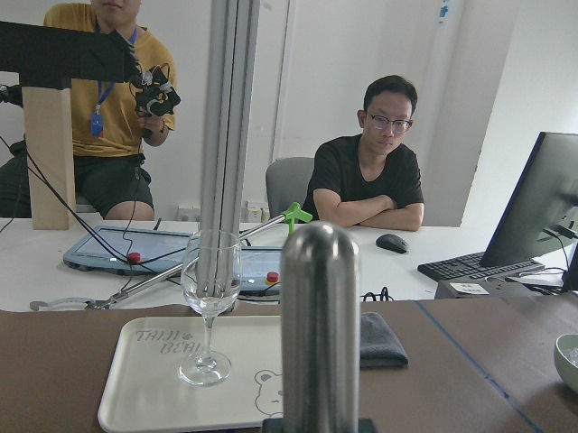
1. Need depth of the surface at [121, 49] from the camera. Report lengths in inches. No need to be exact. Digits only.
43
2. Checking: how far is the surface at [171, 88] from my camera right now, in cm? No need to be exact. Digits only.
123
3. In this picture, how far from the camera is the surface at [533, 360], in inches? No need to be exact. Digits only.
27
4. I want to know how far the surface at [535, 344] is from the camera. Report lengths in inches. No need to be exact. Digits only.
29
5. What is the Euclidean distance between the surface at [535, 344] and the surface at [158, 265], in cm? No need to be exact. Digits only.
81
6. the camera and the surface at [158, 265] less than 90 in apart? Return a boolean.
true
